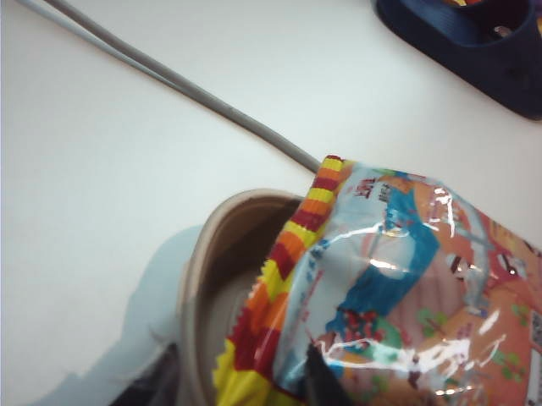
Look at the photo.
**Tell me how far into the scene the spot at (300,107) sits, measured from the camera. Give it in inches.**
11.8 inches.

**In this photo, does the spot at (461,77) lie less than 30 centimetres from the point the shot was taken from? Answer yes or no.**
No.

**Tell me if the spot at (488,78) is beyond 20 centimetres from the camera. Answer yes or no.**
Yes.

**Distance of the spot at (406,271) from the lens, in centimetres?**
11.8 centimetres.

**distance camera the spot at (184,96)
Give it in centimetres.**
25.5 centimetres.

